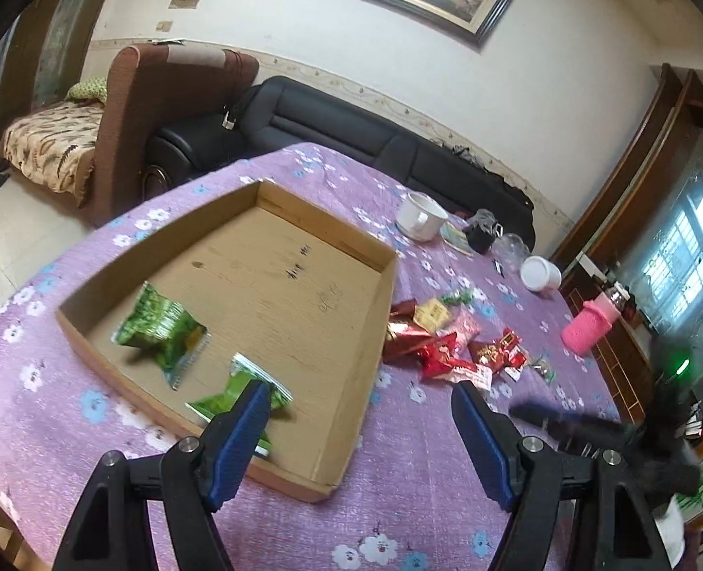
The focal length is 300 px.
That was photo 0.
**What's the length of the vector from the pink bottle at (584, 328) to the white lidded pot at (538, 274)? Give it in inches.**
7.0

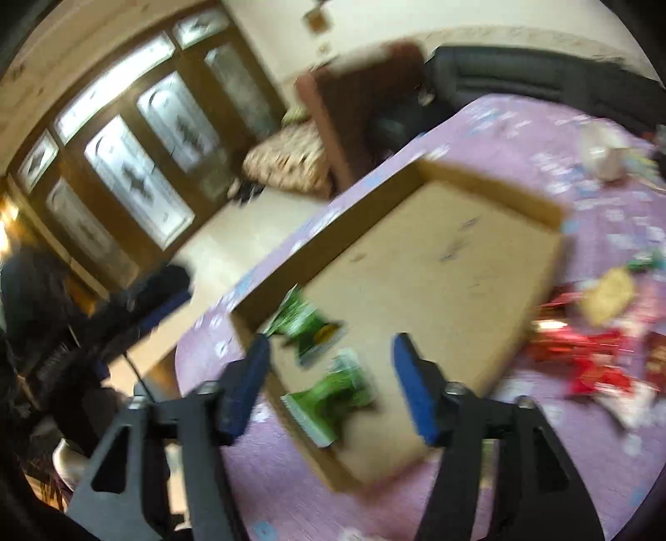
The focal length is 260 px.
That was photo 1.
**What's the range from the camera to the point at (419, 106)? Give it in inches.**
44.2

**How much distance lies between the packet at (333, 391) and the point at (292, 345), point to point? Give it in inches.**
3.1

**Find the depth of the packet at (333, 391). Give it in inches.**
6.5

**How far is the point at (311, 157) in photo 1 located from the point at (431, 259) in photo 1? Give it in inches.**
58.2

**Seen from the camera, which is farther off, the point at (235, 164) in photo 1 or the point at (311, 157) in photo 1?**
point at (235, 164) in photo 1

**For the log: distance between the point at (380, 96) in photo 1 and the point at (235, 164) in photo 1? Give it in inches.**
83.8

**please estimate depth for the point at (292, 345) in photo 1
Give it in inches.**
9.1

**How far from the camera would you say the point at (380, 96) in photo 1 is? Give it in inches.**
45.3

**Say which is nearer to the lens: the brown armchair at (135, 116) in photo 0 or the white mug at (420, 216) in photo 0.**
white mug

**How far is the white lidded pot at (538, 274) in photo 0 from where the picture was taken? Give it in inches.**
24.1

